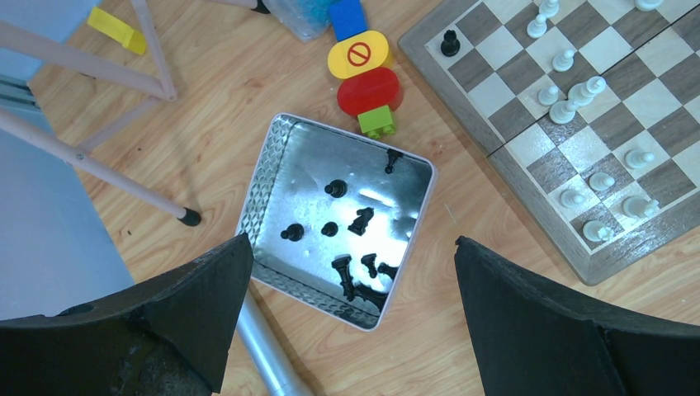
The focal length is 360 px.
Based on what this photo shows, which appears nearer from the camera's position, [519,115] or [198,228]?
[519,115]

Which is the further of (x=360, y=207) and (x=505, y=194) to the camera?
(x=360, y=207)

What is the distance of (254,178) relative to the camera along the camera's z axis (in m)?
0.368

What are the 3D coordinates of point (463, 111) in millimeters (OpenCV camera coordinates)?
(99, -83, 331)

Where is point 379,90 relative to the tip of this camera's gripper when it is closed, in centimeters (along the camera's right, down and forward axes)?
(2.4, -12.5, 19.7)

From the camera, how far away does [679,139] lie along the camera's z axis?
0.286 metres

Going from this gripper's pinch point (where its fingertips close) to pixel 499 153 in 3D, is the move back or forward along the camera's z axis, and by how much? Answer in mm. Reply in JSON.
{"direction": "forward", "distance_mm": 173}

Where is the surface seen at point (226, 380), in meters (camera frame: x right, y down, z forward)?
(-0.158, 0.219, 0.432)

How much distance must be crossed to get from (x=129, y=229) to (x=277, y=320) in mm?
241

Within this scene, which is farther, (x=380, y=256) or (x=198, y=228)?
(x=198, y=228)

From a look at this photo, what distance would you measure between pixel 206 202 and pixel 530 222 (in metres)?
0.364

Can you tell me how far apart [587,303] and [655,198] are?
285 millimetres

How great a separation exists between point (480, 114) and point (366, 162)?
0.399 feet

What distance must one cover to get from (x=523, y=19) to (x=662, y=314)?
28.9cm

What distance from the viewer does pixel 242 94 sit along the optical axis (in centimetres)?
42.3

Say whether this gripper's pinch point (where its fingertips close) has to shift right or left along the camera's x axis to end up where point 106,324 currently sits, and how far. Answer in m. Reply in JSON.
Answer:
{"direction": "left", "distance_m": 0.043}

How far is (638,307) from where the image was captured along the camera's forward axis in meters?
0.316

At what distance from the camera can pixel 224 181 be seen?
1.413ft

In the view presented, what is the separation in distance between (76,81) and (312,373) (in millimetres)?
506

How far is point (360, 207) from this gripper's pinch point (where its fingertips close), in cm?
23.4

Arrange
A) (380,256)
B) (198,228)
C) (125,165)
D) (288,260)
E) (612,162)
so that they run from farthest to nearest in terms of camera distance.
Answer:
(125,165) → (198,228) → (288,260) → (380,256) → (612,162)

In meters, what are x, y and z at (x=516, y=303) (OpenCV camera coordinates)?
(0.043, 0.027, 0.095)

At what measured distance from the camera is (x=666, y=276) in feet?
1.018

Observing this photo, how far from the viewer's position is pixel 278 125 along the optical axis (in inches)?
14.66

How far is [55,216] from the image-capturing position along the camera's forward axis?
0.459 m

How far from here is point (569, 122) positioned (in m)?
0.307

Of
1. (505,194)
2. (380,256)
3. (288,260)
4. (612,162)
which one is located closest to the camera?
(612,162)
